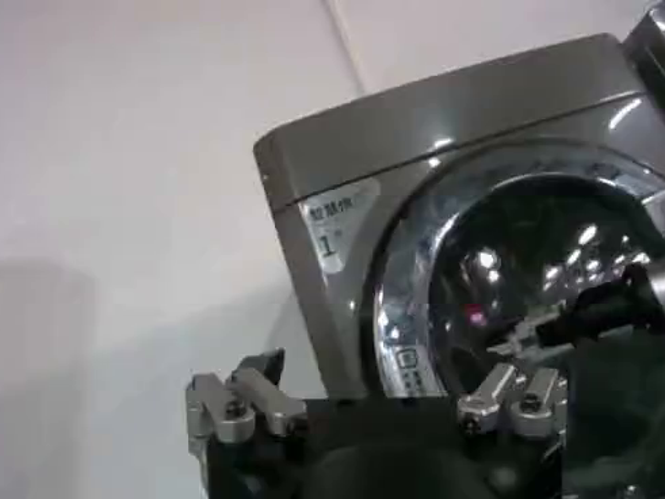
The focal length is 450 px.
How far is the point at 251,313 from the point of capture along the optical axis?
1397mm

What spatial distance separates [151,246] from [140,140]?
0.405 meters

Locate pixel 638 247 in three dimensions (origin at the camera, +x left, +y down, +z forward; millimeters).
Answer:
(-474, -3, 667)

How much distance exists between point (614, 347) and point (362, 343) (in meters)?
0.387

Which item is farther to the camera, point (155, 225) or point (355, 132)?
point (155, 225)

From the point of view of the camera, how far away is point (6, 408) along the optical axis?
4.392 ft

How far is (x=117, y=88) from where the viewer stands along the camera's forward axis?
1.674 meters

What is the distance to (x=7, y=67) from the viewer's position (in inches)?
67.03

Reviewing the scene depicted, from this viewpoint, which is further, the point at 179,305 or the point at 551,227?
the point at 179,305

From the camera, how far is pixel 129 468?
4.136 ft

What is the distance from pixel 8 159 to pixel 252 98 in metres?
0.862

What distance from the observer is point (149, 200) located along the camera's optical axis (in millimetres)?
1531

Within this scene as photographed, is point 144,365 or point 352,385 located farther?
point 144,365

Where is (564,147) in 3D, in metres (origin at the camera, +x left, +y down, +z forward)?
(-0.356, -0.157, 0.670)

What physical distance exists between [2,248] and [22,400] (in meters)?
0.498

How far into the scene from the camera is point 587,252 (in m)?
0.678

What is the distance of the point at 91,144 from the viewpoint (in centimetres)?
160.0
